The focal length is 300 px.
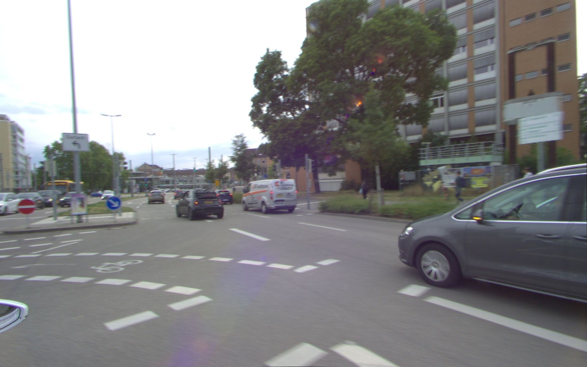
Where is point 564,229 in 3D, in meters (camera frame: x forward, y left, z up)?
(3.30, -2.97, -0.43)

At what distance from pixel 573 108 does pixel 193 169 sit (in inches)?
2624

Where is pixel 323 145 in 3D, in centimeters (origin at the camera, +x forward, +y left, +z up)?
(2778, -274, 386)

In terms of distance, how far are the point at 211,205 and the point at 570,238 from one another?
13.2 m

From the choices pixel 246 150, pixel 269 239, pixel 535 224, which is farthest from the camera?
pixel 246 150

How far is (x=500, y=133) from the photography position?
42.1 metres

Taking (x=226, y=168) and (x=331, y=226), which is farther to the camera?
(x=226, y=168)

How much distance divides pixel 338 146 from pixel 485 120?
2974cm

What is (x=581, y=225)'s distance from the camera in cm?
323

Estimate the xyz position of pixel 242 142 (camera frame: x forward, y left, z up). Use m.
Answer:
(30.88, 5.28, 4.59)

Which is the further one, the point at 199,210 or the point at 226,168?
the point at 226,168

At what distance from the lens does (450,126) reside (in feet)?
153

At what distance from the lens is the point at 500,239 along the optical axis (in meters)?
3.79

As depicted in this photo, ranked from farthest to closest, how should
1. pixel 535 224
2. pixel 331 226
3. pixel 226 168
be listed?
1. pixel 226 168
2. pixel 331 226
3. pixel 535 224

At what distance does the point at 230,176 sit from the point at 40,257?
34333 mm

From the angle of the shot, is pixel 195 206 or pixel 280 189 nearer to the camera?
pixel 195 206

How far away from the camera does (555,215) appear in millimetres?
4562

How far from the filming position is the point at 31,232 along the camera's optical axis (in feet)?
37.5

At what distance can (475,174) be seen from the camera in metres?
19.6

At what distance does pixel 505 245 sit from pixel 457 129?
1925 inches

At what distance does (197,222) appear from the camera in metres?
13.8

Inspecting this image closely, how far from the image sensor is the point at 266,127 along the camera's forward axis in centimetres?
3204

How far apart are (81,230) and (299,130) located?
20239 mm
